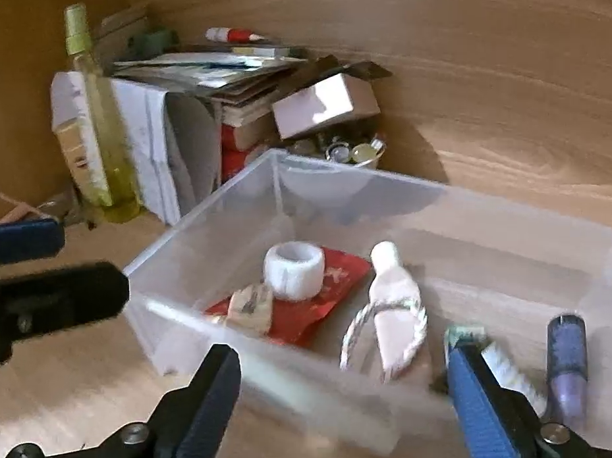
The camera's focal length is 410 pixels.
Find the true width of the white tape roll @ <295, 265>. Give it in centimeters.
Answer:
Just about 3.8 centimeters.
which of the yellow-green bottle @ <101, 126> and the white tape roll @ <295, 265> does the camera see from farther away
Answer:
It's the yellow-green bottle.
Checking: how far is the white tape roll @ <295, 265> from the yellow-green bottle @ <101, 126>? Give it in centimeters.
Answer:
It comes to 23.5 centimeters.
